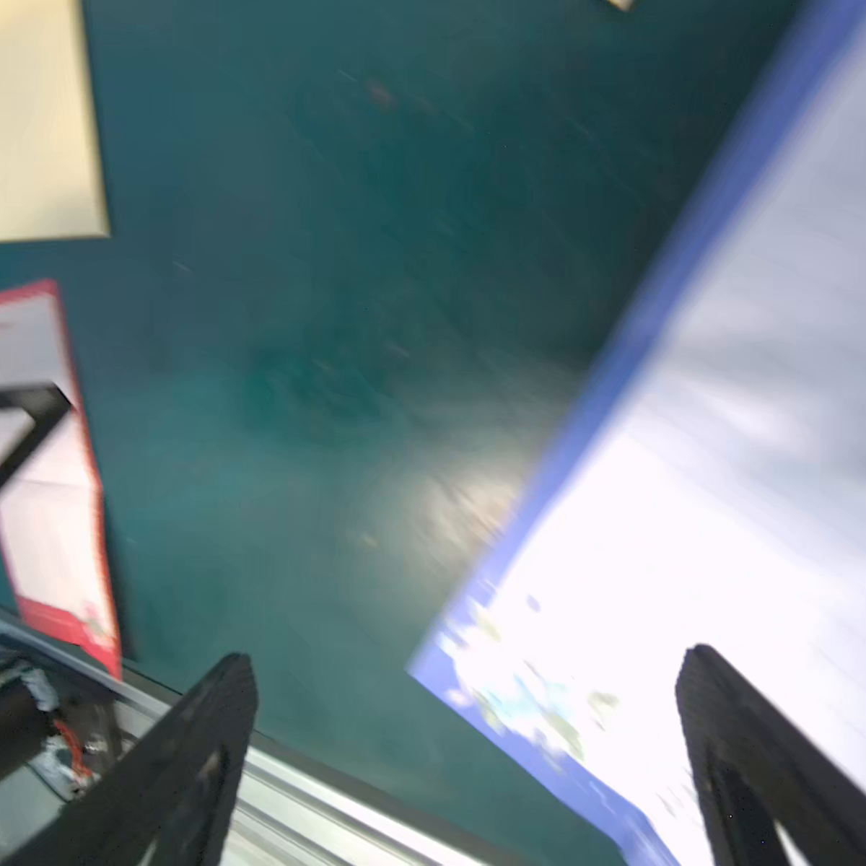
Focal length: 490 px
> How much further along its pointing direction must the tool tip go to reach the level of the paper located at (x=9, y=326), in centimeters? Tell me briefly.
The gripper's remaining advance to be level with the paper located at (x=9, y=326) is 24.2 cm.
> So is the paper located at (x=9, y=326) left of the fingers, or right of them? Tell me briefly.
In this image, the paper located at (x=9, y=326) sits on the gripper's left.
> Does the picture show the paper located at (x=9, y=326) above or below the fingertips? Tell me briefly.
In the picture, the paper located at (x=9, y=326) is above the fingertips.
